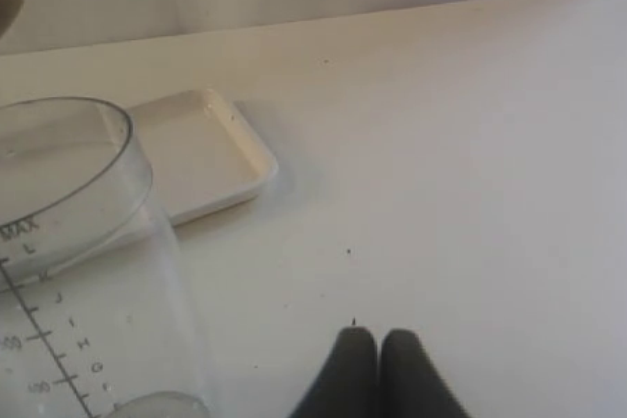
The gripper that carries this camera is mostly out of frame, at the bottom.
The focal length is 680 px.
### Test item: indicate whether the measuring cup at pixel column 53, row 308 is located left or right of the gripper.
left

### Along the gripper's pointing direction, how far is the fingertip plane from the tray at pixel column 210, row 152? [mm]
408 millimetres

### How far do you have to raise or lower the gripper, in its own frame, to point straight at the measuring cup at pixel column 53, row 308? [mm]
26 millimetres down

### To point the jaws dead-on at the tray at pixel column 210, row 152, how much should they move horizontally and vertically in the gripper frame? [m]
0.118 metres to the left; 0.065 metres down

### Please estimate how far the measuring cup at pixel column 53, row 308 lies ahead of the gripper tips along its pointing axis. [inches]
3.4 inches

